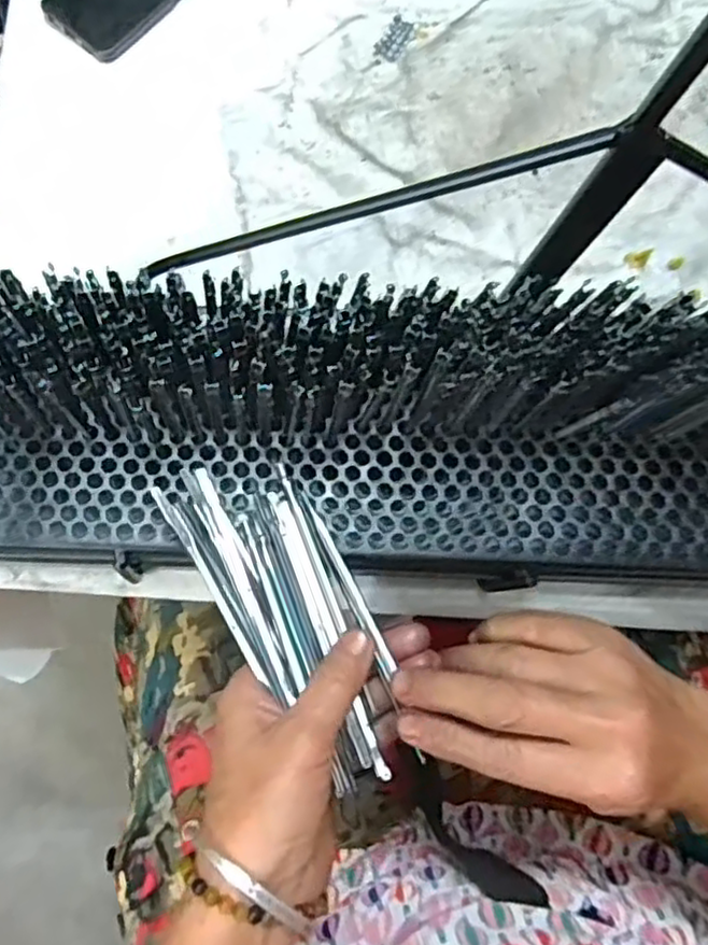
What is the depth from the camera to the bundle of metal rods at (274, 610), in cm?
34.7
